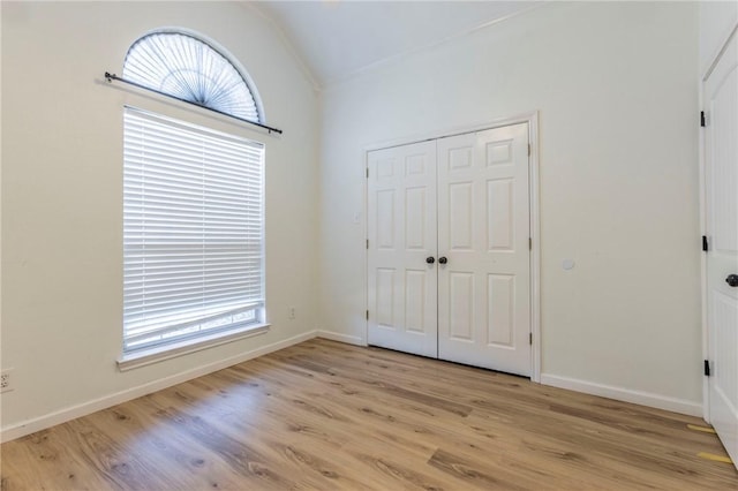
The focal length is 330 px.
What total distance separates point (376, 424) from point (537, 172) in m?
2.23

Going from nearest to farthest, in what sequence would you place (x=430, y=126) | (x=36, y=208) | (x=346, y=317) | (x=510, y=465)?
(x=510, y=465)
(x=36, y=208)
(x=430, y=126)
(x=346, y=317)

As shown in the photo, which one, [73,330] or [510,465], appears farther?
[73,330]

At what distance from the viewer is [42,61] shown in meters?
2.03

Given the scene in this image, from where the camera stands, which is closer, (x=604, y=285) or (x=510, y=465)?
(x=510, y=465)

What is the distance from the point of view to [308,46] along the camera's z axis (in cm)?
361

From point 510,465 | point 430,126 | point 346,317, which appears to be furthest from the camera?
point 346,317

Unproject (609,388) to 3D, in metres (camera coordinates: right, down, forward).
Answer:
(1.74, 1.04, 2.37)

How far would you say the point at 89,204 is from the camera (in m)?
2.22

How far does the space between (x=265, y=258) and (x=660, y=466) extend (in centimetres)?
326

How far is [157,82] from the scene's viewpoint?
8.61ft

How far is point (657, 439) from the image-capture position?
1.86 m

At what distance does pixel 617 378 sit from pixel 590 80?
2194 mm

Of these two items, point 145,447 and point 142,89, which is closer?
point 145,447

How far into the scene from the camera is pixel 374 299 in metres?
3.58

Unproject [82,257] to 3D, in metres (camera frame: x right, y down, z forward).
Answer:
(-1.91, 0.08, 2.19)

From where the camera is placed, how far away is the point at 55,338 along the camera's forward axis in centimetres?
209

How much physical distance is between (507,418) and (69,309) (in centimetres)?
292

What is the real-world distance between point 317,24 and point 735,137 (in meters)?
3.40

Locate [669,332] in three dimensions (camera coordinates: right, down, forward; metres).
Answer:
(2.02, 0.58, 2.20)

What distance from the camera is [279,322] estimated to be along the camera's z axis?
3561mm

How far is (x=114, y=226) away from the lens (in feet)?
7.66

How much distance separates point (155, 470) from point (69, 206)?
5.61 feet
